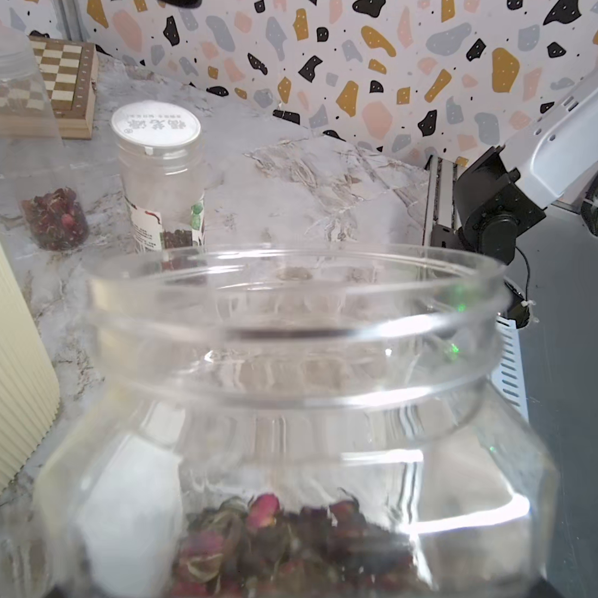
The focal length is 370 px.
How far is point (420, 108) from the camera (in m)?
0.634
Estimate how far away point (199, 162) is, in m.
0.294
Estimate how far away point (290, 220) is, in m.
0.506
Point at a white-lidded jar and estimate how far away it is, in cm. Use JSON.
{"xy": [156, 129], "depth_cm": 27.4}
